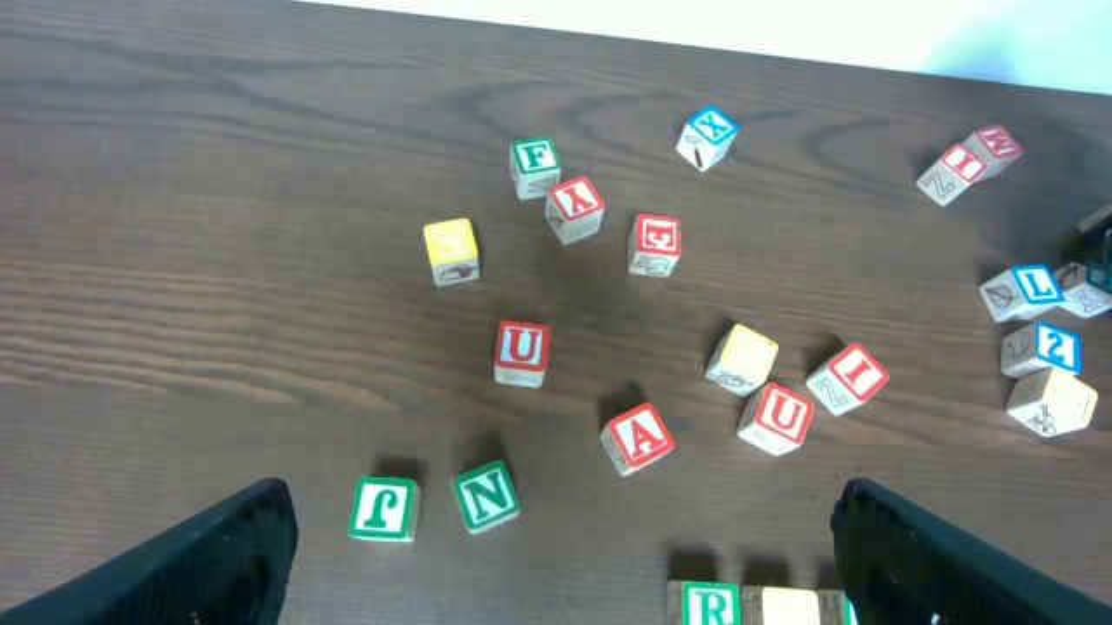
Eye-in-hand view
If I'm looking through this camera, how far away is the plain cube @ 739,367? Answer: approx. 34.4 centimetres
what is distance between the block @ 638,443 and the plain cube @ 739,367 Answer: approx. 8.1 centimetres
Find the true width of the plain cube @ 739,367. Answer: approx. 3.4 centimetres
